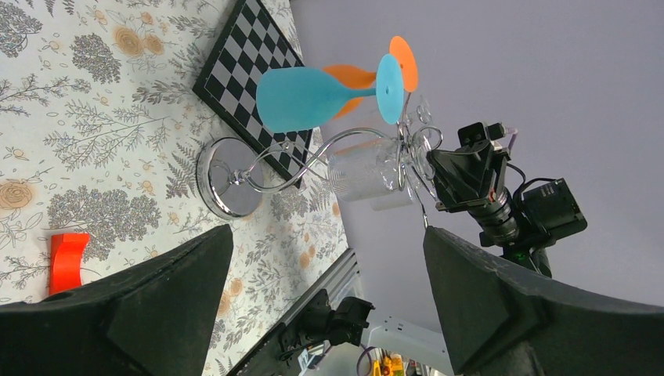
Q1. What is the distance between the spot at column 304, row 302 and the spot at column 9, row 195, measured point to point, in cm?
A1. 55 centimeters

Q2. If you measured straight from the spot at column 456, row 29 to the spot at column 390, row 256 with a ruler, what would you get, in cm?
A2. 61 centimeters

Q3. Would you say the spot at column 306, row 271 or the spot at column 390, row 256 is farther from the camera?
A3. The spot at column 390, row 256

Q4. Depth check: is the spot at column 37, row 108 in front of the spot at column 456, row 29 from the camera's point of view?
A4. Yes

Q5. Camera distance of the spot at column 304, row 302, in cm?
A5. 75 centimeters

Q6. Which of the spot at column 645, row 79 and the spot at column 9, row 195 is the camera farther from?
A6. The spot at column 645, row 79

